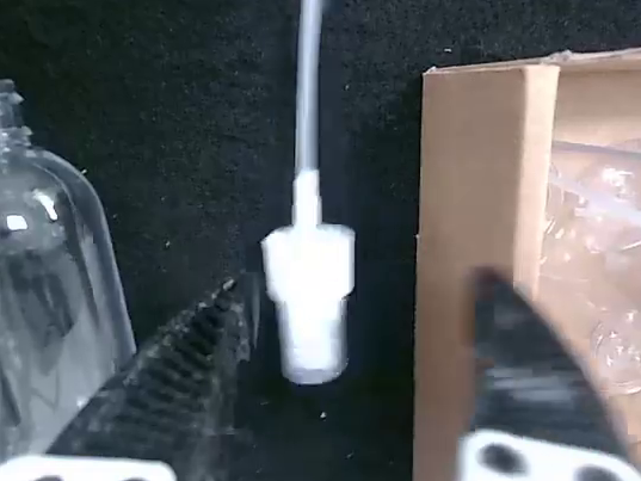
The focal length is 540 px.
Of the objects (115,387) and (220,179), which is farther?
(220,179)

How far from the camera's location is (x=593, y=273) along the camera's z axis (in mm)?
198

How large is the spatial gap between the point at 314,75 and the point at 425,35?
0.119 ft

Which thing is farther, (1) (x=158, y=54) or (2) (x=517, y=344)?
(1) (x=158, y=54)

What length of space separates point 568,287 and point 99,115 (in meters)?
0.164

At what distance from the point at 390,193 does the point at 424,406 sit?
71 millimetres

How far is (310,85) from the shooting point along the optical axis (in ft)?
0.502

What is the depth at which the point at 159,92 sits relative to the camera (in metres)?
0.143

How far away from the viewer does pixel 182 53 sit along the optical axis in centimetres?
14.2

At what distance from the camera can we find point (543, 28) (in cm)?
17.0

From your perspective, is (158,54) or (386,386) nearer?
(158,54)

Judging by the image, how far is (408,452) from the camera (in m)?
0.197

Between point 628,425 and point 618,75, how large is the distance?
0.455ft

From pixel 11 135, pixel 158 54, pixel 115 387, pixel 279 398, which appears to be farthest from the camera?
pixel 279 398

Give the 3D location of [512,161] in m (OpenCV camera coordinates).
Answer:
(0.043, -0.017, 0.120)

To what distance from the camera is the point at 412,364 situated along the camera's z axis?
0.187 m

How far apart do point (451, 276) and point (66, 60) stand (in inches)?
4.60

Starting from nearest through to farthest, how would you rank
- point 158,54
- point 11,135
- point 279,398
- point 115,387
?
point 115,387 → point 11,135 → point 158,54 → point 279,398

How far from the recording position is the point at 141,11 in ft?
0.448

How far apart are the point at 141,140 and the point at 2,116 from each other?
3.5 cm

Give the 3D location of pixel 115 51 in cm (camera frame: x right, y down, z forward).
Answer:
(-5.3, -4.8, 13.7)

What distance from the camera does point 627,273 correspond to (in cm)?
20.2

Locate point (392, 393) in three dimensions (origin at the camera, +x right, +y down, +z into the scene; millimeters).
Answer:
(24, 52, 188)
